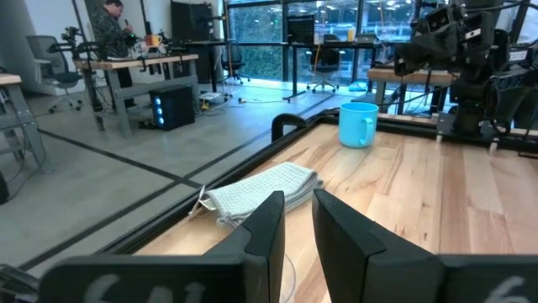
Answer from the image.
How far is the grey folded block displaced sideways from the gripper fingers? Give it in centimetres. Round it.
left by 3 centimeters
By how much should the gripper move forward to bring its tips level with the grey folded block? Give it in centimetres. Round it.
29 centimeters
